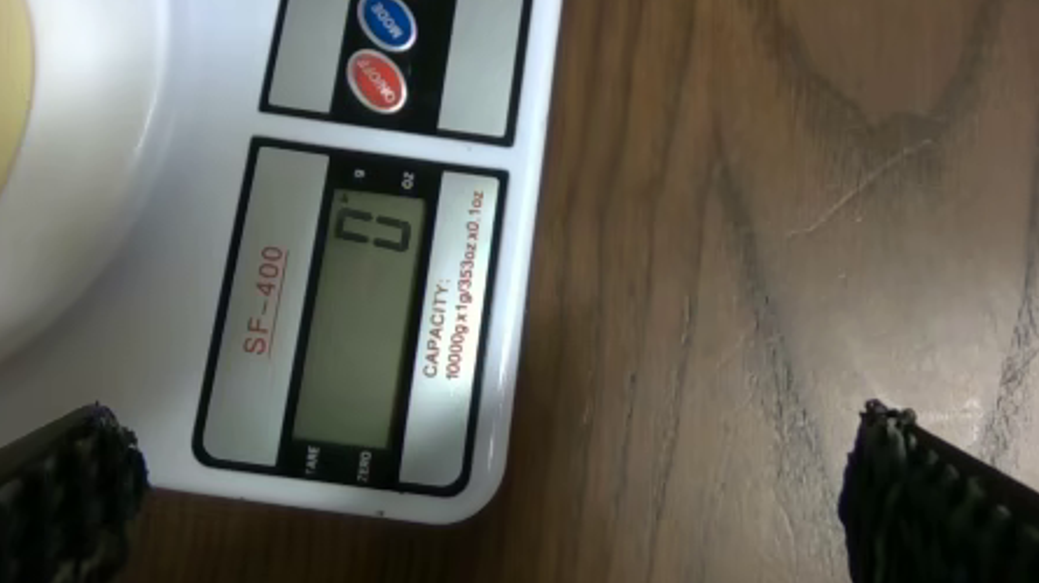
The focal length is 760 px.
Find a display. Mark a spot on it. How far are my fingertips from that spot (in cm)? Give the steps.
Where the fingertips would meet: pixel (490, 462), depth ≈ 9.5 cm
Display: pixel (370, 255), depth ≈ 16.1 cm
Ahead = object depth - fingertip depth = 16.1 - 9.5 = 6.6 cm
Right of the fingertips ≈ -2.6 cm
Down from the fingertips ≈ -2.1 cm
Total distance = √(ahead² + right² + down²) = √(6.6² + (-2.6)² + (-2.1)²) = 7.4 cm
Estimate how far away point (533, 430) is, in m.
0.169
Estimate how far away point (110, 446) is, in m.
0.094
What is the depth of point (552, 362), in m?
0.172
